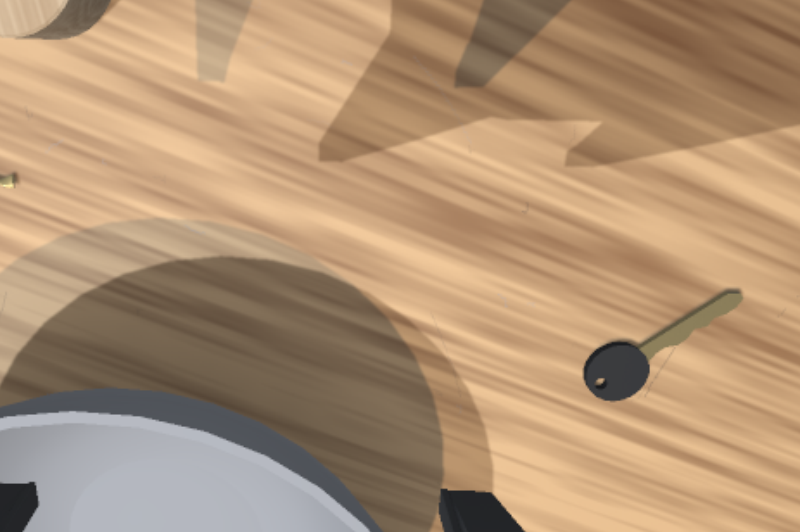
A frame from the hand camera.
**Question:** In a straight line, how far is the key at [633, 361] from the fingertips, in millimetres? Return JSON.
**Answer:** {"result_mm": 168}

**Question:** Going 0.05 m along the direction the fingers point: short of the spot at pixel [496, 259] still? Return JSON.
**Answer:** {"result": true}

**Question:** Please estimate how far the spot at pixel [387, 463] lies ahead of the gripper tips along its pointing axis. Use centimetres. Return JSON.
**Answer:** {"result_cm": 13}

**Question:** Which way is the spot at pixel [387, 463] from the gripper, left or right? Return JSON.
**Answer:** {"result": "right"}

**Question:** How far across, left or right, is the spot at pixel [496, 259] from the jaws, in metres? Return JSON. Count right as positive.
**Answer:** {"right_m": 0.07}

